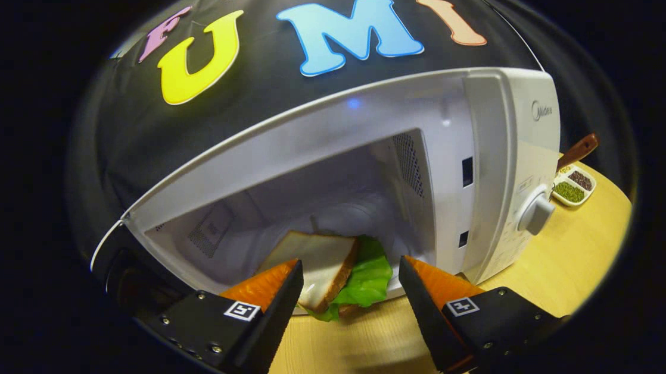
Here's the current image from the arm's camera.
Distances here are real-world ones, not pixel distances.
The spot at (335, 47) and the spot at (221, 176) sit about 45.5 centimeters from each other.
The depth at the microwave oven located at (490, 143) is 8.4 centimeters.
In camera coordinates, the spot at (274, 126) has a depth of 8.7 centimeters.
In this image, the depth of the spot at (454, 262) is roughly 15.8 centimeters.
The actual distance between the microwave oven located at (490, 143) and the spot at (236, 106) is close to 49.8 centimeters.
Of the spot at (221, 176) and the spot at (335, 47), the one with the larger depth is the spot at (335, 47).
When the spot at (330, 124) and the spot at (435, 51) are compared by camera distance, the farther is the spot at (435, 51).
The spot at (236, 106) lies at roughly 39.3 centimeters from the camera.
